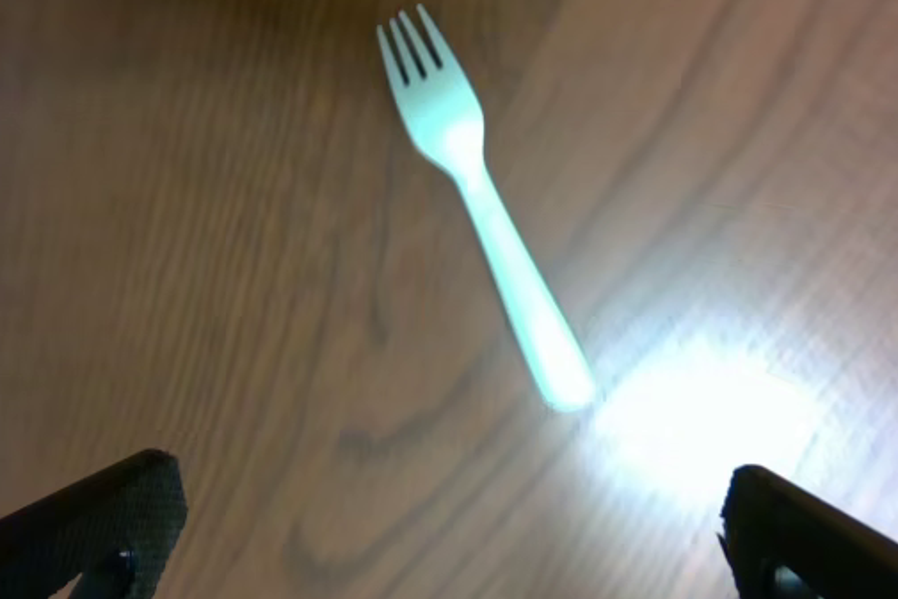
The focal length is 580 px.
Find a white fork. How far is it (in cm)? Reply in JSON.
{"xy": [440, 107], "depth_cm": 18.9}
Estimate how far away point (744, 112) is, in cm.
19.5
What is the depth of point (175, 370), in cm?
24.0
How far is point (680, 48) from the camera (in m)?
0.19
